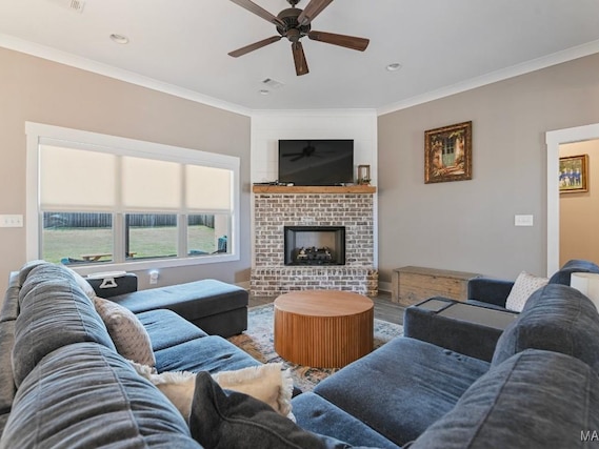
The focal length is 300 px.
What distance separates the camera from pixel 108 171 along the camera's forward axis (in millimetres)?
3758

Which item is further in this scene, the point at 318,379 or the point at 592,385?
the point at 318,379

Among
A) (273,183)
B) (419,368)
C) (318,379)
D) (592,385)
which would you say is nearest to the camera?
(592,385)

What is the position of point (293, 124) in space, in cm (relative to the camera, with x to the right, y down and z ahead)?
(-9, -164, 491)

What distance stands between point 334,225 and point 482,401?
168 inches

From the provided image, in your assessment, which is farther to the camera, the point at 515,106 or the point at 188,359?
the point at 515,106

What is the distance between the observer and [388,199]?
4763 millimetres

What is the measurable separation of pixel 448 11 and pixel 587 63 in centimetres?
179

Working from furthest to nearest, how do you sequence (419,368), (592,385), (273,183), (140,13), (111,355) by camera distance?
1. (273,183)
2. (140,13)
3. (419,368)
4. (111,355)
5. (592,385)

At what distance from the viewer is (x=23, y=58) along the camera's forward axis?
10.4ft

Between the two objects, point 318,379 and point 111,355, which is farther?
point 318,379

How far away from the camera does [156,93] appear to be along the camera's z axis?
13.1 ft

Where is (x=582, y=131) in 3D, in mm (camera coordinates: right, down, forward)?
(2972, -971, 3011)

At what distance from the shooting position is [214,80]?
3.89 m

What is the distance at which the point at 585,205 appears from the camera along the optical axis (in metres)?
3.96

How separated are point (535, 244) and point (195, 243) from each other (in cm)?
444

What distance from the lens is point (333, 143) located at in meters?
4.73

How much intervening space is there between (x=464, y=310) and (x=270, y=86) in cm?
354

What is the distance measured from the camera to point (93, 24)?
9.28 feet

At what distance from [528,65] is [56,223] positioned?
18.6ft

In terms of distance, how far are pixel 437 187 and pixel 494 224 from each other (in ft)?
2.92

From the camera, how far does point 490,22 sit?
2.64 metres

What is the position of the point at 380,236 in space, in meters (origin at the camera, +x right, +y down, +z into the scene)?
(1.34, 0.19, 4.86)
